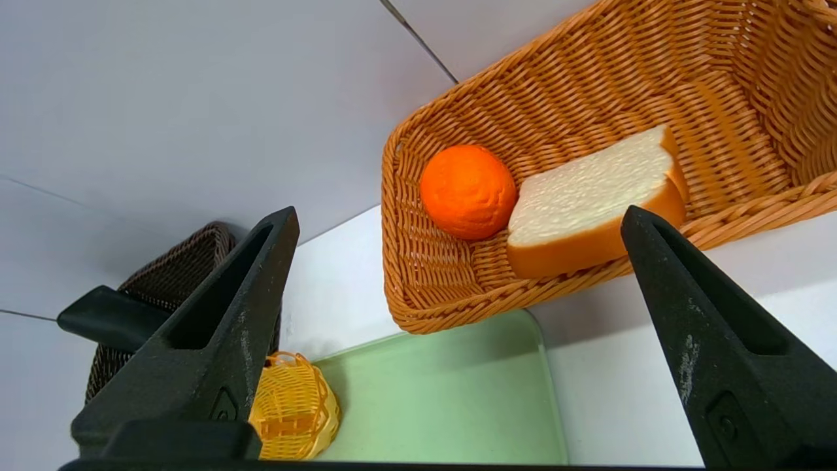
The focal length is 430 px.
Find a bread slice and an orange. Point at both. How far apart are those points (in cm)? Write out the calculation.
Bread slice: pixel (577, 197), depth ≈ 26.0 cm
Orange: pixel (469, 191), depth ≈ 31.9 cm
Difference across the image ≈ 6.0 cm
Depth difference = 31.9 - 26.0 = 5.9 cm
Total distance = √(difference across the image² + depth difference²) = √(6.0² + 5.9²) = 8.4 cm
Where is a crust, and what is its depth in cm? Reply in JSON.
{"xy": [577, 252], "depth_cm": 22.5}
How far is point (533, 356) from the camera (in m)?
0.328
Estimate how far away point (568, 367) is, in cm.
31.2
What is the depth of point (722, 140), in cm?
28.8
